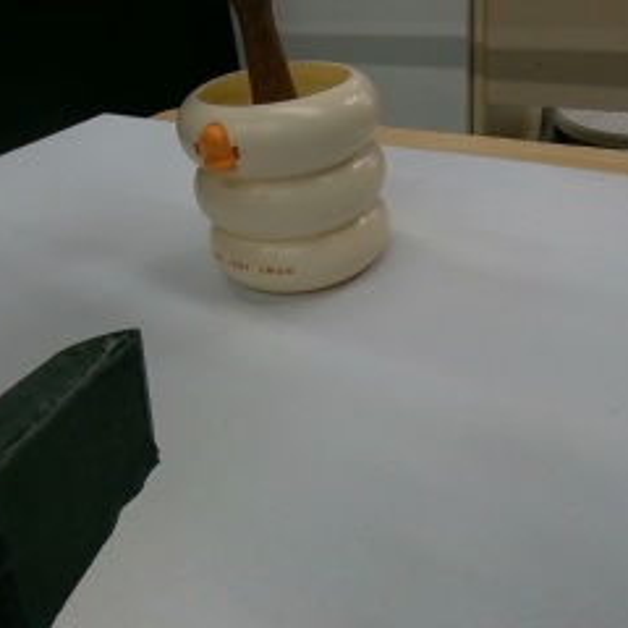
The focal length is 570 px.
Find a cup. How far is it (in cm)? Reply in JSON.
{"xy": [286, 179], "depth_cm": 26.8}
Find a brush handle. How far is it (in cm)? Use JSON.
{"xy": [260, 45], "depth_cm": 27.9}
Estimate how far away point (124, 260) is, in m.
0.359
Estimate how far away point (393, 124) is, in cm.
162.7
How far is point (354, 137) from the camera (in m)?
0.270
